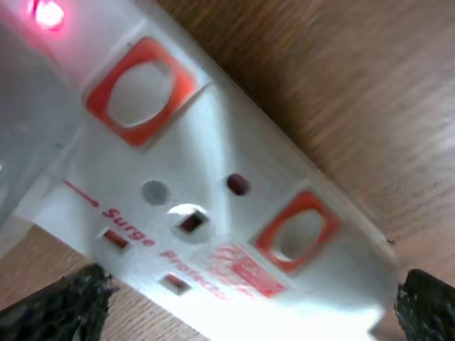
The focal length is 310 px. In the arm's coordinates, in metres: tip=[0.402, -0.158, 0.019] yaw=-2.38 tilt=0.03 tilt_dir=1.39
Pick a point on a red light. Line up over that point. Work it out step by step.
Red light: pixel (47, 13)
Going straight down, the gripper lands at: (257, 282)
Offset right in the picture ≈ -0.043 m
Offset up in the picture ≈ 0.074 m
Picture right, in the arm's axes = (cos(yaw), sin(yaw)) = (cos(-2.38), sin(-2.38)) = (-0.724, -0.690)
Picture up, in the arm's axes = (-sin(yaw), cos(yaw)) = (0.690, -0.724)
Move = offset right × picture right + offset up × picture up = -0.043 × (-0.724, -0.690) + 0.074 × (0.690, -0.724) = (0.082, -0.024) m
Target = tip + move = (0.402, -0.158) + (0.082, -0.024) = (0.484, -0.182) m
Distance to move = √(0.082² + (-0.024)²) = 0.085 m
Lined up already (within 0.02 m)? 0.085 ≥ 0.02, so no
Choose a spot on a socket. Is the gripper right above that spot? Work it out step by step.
Socket: pixel (224, 190)
Going straight down, the gripper lands at: (257, 282)
Offset right in the picture ≈ -0.009 m
Offset up in the picture ≈ 0.033 m
Picture right, in the arm's axes = (cos(yaw), sin(yaw)) = (cos(-2.38), sin(-2.38)) = (-0.724, -0.690)
Picture up, in the arm's axes = (-sin(yaw), cos(yaw)) = (0.690, -0.724)
Move = offset right × picture right + offset up × picture up = -0.009 × (-0.724, -0.690) + 0.033 × (0.690, -0.724) = (0.029, -0.018) m
Target = tip + move = (0.402, -0.158) + (0.029, -0.018) = (0.431, -0.176) m
Distance to move = √(0.029² + (-0.018)²) = 0.034 m
Lined up (within 0.02 m)? 0.034 ≥ 0.02, so no
